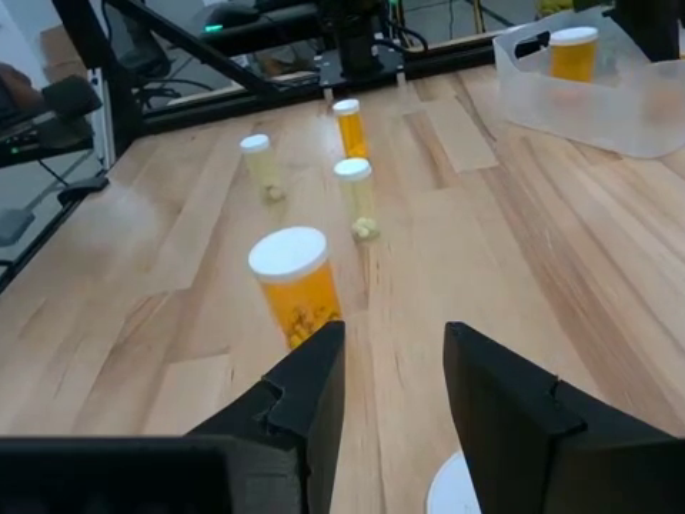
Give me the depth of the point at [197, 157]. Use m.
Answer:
Roughly 0.600 m.
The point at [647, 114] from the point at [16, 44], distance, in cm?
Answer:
Around 484.8 cm.
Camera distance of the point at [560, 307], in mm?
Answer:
I'd estimate 272 mm.
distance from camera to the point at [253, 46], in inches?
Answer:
Looks like 40.3 in.
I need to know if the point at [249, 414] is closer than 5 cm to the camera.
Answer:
no
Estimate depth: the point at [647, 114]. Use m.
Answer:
Approximately 0.362 m.
